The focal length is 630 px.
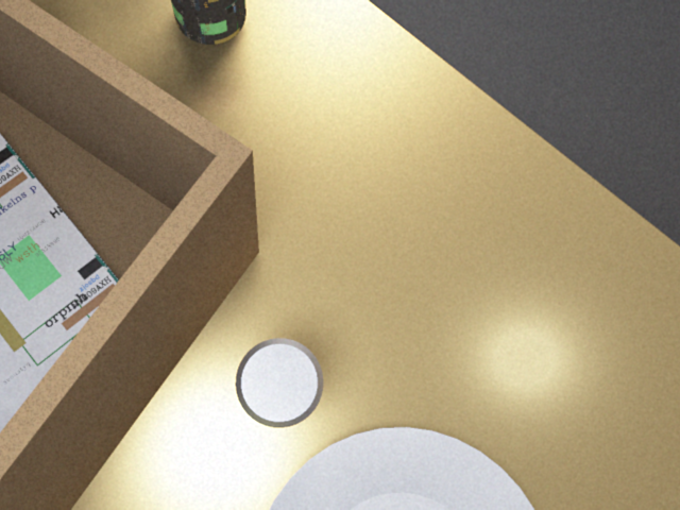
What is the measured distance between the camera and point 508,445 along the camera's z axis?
20.18 inches

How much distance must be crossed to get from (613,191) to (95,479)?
3.797ft

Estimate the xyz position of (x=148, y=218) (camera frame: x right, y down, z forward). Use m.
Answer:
(-0.160, -0.031, 0.519)

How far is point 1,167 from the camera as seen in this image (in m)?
0.504

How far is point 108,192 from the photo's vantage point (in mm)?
520

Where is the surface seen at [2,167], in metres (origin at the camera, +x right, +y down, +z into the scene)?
(-0.277, -0.072, 0.504)

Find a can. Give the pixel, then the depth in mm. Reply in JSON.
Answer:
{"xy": [278, 383], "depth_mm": 373}

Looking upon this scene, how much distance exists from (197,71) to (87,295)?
0.720 ft

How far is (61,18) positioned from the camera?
1.820ft

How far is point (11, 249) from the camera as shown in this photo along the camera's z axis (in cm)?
49.0

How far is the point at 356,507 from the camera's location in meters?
0.485

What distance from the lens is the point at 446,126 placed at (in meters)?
0.571

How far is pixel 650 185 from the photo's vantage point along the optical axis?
1323 mm

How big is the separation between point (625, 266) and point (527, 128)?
0.147 metres
